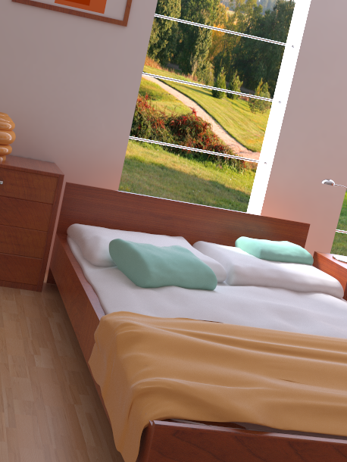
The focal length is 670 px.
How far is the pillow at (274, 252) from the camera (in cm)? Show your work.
Edge pixels: (236, 246), (311, 254)
True span ≈ 39.8 cm
Span in the image = √((311 − 236)² + (254 − 246)²) = 75 px
Distance from the camera = focal length × true span / span in the image = 670 × 39.8 / 75 = 355.5 cm
